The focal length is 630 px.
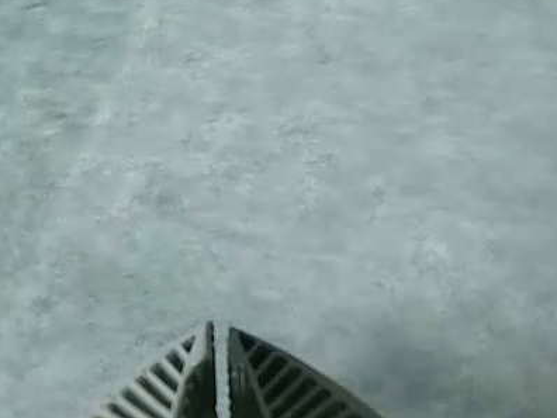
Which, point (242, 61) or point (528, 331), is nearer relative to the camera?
point (528, 331)

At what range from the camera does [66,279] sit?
0.24 metres

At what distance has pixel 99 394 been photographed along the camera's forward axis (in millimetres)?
216

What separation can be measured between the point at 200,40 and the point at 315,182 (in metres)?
0.09

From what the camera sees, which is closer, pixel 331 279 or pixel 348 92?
pixel 331 279

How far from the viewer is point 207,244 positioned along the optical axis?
0.778 ft

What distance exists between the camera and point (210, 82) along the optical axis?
27.1 centimetres

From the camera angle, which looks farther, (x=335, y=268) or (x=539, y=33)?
(x=539, y=33)

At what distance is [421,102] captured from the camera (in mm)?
256

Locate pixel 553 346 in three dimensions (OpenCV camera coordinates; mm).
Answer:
(90, 45, 210)

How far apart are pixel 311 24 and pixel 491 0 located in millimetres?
76

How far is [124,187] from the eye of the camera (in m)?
0.25

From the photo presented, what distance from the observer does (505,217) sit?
23.1 centimetres

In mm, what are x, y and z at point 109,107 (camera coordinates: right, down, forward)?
(-72, -43, 270)

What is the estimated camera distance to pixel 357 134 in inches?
9.94

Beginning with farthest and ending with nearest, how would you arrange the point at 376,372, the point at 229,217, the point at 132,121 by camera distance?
the point at 132,121, the point at 229,217, the point at 376,372

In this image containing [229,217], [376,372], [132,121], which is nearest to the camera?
[376,372]

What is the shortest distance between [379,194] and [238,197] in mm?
54

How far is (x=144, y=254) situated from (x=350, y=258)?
0.08 meters

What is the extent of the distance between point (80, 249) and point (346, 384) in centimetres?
11.2

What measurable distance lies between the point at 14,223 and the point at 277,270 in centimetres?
10.7

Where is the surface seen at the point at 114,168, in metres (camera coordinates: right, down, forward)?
(-0.066, -0.016, 0.257)

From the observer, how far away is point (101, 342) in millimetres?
224
